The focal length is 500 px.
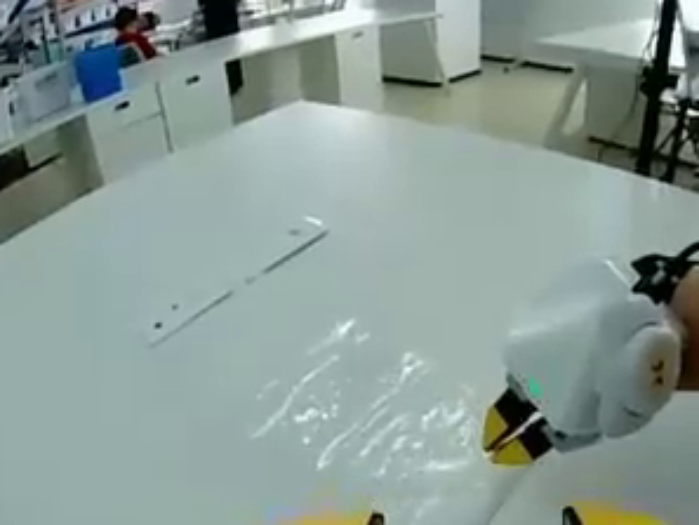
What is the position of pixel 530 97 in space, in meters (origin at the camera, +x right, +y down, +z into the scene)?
(1.396, -1.340, 3.640)

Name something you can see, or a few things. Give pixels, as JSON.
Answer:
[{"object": "thin clear strip", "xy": [234, 281]}, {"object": "clear plastic zip bag", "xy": [373, 399]}]

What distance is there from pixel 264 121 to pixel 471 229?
0.73 metres

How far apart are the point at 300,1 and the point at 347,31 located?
228.9 centimetres

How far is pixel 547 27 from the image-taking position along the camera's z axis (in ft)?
13.48

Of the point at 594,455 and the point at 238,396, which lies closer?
the point at 594,455

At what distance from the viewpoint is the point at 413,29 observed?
386.5 centimetres

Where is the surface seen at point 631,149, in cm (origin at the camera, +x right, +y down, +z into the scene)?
(165.5, -70.4, 257.8)

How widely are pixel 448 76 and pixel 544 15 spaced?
1.20 meters

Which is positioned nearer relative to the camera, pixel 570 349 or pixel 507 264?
pixel 570 349

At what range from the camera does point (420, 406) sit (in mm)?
417

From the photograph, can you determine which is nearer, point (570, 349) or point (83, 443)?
point (570, 349)

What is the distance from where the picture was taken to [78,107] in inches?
81.55

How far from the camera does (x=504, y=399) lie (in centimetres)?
31.5

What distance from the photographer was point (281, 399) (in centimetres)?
44.7

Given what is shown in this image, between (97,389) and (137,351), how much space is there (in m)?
0.07

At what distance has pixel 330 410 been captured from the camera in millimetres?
428

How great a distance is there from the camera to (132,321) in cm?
57.9
